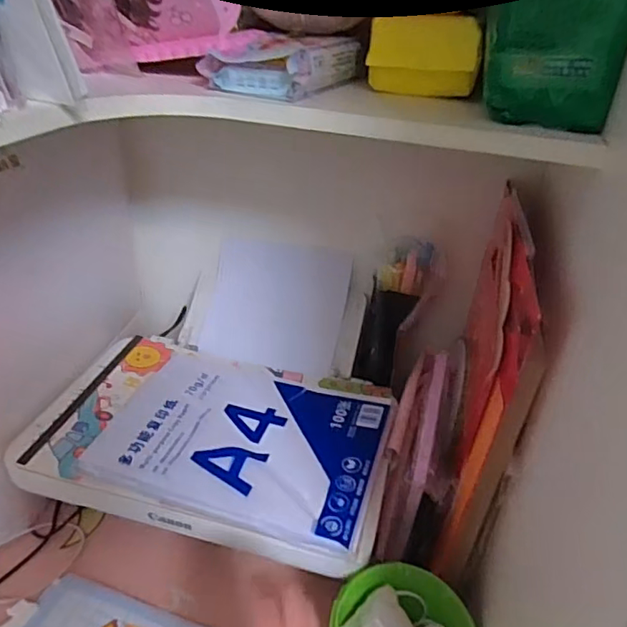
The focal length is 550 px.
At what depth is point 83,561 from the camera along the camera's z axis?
0.67 metres

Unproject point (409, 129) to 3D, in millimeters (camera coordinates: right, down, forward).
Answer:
(85, -162, 487)

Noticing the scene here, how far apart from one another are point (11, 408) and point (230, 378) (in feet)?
0.86

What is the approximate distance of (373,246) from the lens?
2.673ft

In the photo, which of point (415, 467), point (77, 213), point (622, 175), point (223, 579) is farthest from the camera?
point (77, 213)

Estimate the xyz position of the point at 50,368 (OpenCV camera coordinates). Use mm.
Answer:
(-350, 74, 736)

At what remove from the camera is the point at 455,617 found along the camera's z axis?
20.70 inches

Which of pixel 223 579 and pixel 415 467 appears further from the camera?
pixel 223 579

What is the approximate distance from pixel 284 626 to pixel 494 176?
575 mm

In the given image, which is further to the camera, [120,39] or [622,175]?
[120,39]

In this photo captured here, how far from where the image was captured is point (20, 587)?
2.098 ft

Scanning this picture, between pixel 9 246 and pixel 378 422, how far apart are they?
1.557 feet

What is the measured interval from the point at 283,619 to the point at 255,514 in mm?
165

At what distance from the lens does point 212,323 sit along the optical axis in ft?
2.88

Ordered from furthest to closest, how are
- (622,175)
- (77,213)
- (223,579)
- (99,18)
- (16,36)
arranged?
(77,213) > (223,579) > (99,18) > (622,175) > (16,36)

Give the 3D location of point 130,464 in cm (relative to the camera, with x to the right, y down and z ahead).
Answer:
(-19.2, 15.9, 58.0)

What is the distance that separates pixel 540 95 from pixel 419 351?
0.44 meters

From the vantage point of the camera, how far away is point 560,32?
41.0cm

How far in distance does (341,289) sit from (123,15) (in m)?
0.47

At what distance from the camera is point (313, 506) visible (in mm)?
552

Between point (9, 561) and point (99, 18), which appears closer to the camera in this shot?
point (99, 18)

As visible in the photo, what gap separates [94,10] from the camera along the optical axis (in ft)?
1.63

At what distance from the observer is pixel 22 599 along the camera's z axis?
61.1 cm
